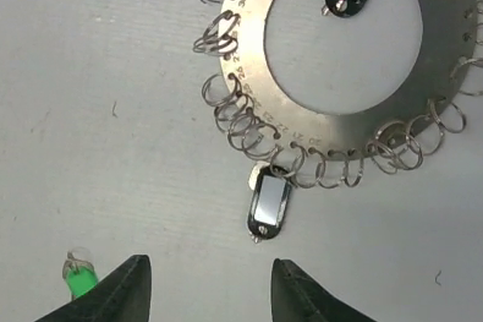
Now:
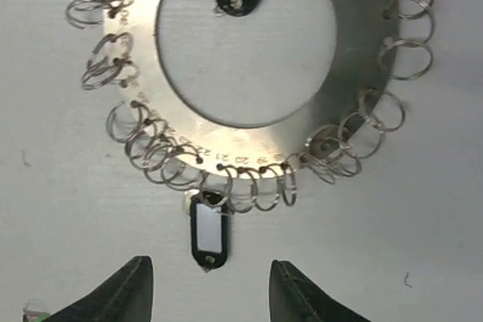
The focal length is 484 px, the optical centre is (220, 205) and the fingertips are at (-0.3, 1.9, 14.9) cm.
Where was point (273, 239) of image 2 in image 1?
[328, 217]
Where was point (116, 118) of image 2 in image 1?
[212, 86]
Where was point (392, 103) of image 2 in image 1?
[456, 113]
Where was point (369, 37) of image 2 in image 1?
[448, 53]
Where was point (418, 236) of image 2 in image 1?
[457, 236]
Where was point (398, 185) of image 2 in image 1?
[449, 185]
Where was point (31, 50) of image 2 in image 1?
[151, 14]
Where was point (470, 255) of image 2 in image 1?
out of view
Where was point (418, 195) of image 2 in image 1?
[465, 197]
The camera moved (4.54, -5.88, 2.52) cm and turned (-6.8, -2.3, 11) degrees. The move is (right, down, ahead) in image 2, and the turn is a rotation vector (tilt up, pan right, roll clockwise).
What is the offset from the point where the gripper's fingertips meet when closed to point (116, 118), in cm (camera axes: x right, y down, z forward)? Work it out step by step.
Same point in image 1: (212, 86)
Lens distortion: small
With the camera's turn undone = (212, 86) rotated by (6.8, 2.3, -11) degrees = (202, 25)
Parallax in y = 25 - 118 = -93 px
Pixels from centre = 25 - 205 = -180 px
Depth = (focal length × move down - pixels from centre × move ahead) / parallax = (484 × (-5.88) - (-180) × 2.52) / (-93) = (-2845.92 - (-453.6)) / (-93) = -2392.32 / (-93) = 25.7 cm
Right of the camera = (x - centre x) × depth / focal length = (116 - 220) × 25.7 / 484 = -5.5 cm
Down from the camera = (y - centre y) × depth / focal length = (118 - 205) × 25.7 / 484 = -4.6 cm
From the fingertips = (right, down, depth) - fingertips = (-5.5, -4.6, 25.7) - (-0.3, 1.9, 14.9) = (-5.2, -6.5, 10.8) cm
If I closed now, would that point be between the fingertips? no
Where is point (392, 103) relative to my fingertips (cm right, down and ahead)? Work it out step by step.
Same point in image 1: (456, 113)
Lens distortion: small
With the camera's turn undone = (456, 113) rotated by (6.8, 2.3, -11) degrees = (461, 1)
Parallax in y = 1 - 103 = -102 px
Pixels from centre = 1 - 205 = -204 px
Depth = (focal length × move down - pixels from centre × move ahead) / parallax = (484 × (-5.88) - (-204) × 2.52) / (-102) = (-2845.92 - (-514.08)) / (-102) = -2331.84 / (-102) = 22.9 cm
Right of the camera = (x - centre x) × depth / focal length = (392 - 220) × 22.9 / 484 = 8.1 cm
Down from the camera = (y - centre y) × depth / focal length = (103 - 205) × 22.9 / 484 = -4.8 cm
From the fingertips = (right, down, depth) - fingertips = (8.1, -4.8, 22.9) - (-0.3, 1.9, 14.9) = (8.4, -6.7, 8.0) cm
If I closed now, would that point be between the fingertips? no
